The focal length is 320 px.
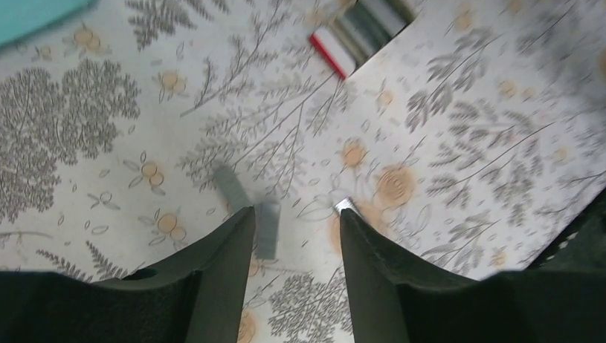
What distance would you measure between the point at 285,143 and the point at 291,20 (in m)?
0.09

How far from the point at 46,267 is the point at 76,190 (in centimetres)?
5.0

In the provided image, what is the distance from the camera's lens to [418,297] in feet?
0.16

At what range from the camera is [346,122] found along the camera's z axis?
0.743 feet

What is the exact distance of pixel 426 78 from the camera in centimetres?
23.7

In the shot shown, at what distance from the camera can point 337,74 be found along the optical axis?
0.745 ft

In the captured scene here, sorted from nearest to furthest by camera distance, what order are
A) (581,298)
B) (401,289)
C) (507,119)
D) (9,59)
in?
1. (581,298)
2. (401,289)
3. (9,59)
4. (507,119)

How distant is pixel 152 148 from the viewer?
0.680 feet

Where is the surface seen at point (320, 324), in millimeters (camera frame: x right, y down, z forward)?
(12, 105, 216)

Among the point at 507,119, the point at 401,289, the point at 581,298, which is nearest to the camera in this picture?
the point at 581,298

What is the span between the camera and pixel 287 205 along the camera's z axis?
218 mm

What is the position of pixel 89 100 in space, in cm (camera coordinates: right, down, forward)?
(-13.7, -4.6, 20.3)

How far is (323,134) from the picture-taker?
0.733ft

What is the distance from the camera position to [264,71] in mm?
220

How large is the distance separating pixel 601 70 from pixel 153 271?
350mm

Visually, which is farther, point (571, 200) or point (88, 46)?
point (571, 200)

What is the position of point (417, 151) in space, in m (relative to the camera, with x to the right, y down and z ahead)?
(0.083, -0.015, 0.233)

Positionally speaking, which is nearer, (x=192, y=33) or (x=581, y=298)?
(x=581, y=298)

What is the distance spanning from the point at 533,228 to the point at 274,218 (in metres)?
0.20

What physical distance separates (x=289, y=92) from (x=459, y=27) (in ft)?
0.47

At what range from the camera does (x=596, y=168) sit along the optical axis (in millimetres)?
254

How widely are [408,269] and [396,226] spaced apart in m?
0.16

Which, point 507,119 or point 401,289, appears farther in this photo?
point 507,119
